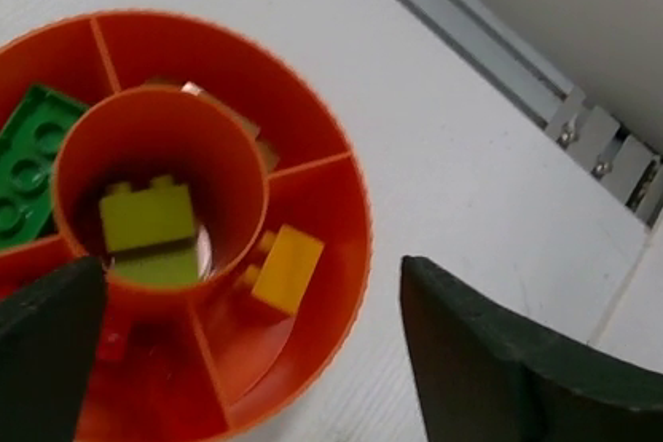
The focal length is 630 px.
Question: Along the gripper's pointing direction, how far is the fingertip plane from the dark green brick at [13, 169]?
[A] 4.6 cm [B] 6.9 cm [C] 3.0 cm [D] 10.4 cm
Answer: [B]

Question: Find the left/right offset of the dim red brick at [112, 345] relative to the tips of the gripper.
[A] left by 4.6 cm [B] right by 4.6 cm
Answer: [A]

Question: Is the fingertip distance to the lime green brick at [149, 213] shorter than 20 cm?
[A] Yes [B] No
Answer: [A]

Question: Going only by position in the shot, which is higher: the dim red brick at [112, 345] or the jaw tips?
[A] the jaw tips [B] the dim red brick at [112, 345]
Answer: [A]

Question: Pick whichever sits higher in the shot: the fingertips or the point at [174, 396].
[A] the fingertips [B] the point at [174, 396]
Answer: [A]

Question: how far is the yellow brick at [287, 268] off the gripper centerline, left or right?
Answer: right by 1.2 cm

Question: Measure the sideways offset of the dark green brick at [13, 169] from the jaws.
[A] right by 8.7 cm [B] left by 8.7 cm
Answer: [B]

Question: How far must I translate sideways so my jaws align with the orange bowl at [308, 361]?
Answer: right by 1.8 cm

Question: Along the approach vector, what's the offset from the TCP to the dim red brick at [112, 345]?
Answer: 1.1 cm

